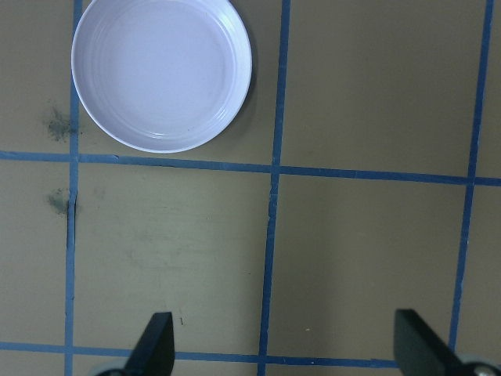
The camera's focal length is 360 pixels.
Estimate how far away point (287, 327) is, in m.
0.450
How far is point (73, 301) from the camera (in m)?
0.441
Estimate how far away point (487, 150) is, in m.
0.439
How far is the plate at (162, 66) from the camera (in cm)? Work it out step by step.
Actual size: about 19.4 cm
Edges: (73, 76), (250, 76)
Apparent size = 250 - 73 = 177 px
Depth = focal length * actual size / apparent size = 360 * 19.4 / 177 = 39.5 cm
